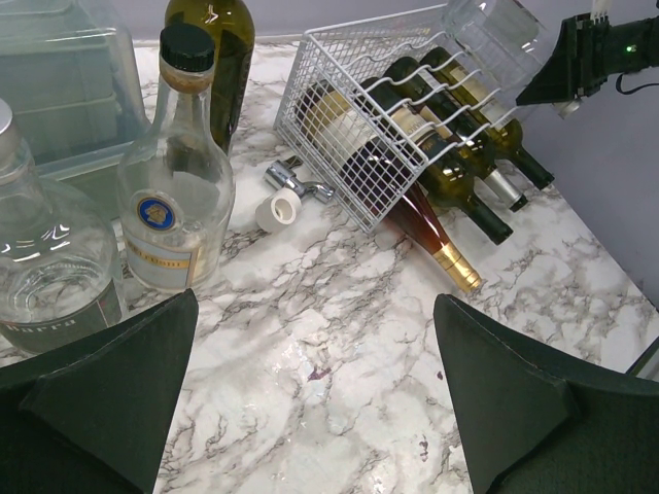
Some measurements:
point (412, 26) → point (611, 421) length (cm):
65.5
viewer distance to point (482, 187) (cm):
66.2
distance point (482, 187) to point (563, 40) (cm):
22.9
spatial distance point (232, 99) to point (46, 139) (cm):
15.7
